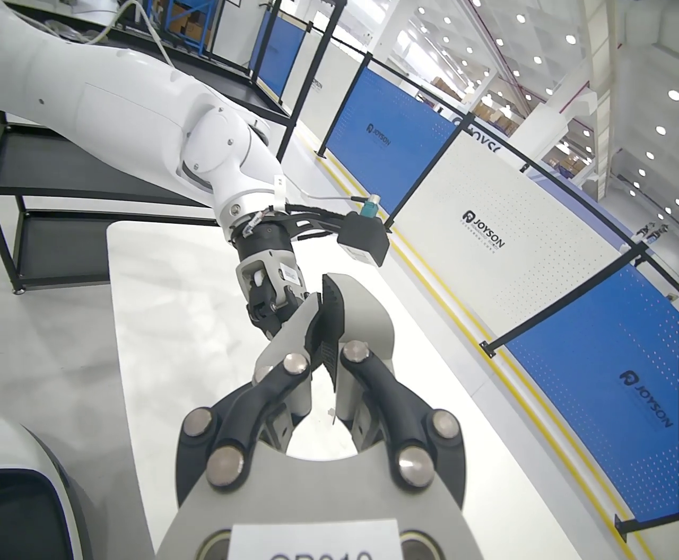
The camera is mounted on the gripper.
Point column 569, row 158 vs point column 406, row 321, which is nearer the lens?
point column 406, row 321
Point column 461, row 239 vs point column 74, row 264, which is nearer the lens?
point column 74, row 264
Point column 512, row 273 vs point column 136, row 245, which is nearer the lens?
point column 136, row 245
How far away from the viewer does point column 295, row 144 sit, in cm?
230
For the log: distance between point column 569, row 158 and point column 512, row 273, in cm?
584
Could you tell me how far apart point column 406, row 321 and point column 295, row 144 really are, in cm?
218
